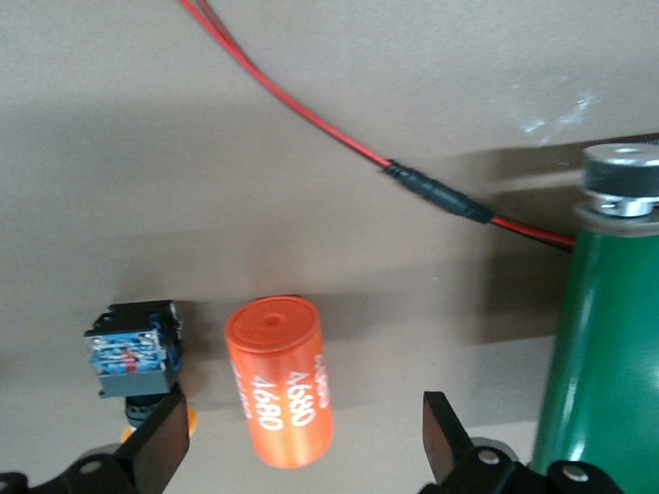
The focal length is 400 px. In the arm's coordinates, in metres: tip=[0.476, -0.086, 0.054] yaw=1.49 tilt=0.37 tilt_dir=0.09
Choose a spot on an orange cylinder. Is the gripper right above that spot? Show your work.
Orange cylinder: at (273, 334)
Where the gripper would land: (306, 360)
Offset right in the image: about -0.015 m
Offset up in the image: about 0.011 m
Image right, in the arm's axes = (cos(yaw), sin(yaw)) = (cos(1.49), sin(1.49)) = (0.081, 0.997)
Image up, in the arm's axes = (-sin(yaw), cos(yaw)) = (-0.997, 0.081)
Move = offset right * image right + offset up * image up = -0.015 * (0.081, 0.997) + 0.011 * (-0.997, 0.081) = (-0.012, -0.014) m
Goal = tip + move = (0.476, -0.086) + (-0.012, -0.014) = (0.464, -0.100) m
Distance to move = sqrt((-0.012)^2 + (-0.014)^2) = 0.018 m
Lined up (within 0.02 m)? 0.018 < 0.02, so yes
